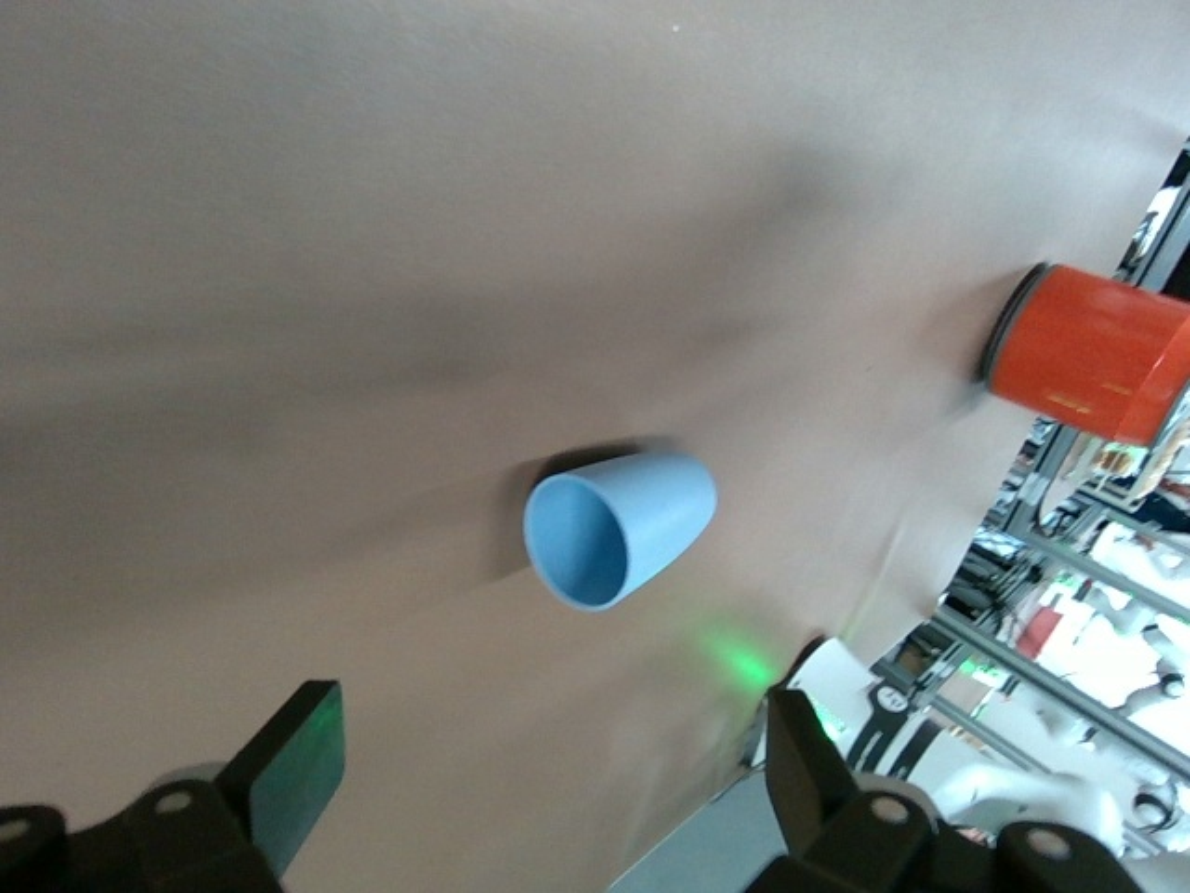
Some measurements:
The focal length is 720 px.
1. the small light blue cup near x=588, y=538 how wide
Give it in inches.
I'd put it at 2.8 inches.
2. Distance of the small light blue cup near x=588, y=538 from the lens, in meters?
Roughly 0.425 meters.
